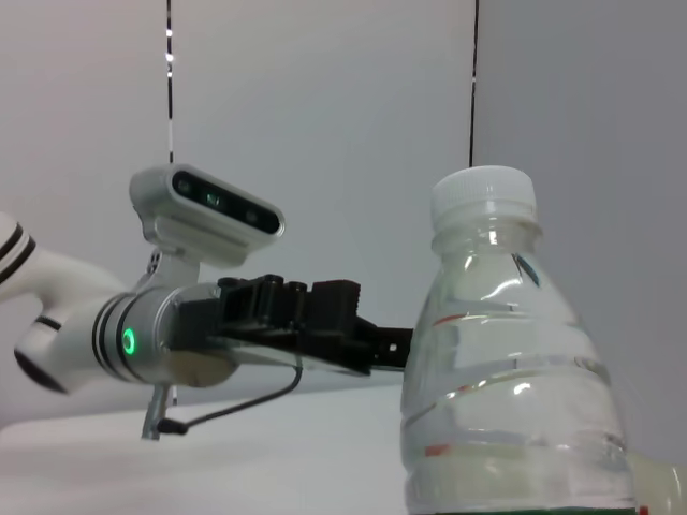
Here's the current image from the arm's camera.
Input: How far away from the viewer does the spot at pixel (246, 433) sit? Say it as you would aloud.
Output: Seven hundred eleven millimetres.
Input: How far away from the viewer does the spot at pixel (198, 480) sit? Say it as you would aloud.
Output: Five hundred ninety-three millimetres.
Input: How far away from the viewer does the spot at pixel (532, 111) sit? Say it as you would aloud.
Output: Seven hundred fifty-one millimetres.
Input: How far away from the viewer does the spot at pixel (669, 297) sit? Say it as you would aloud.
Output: Five hundred eighty-seven millimetres.
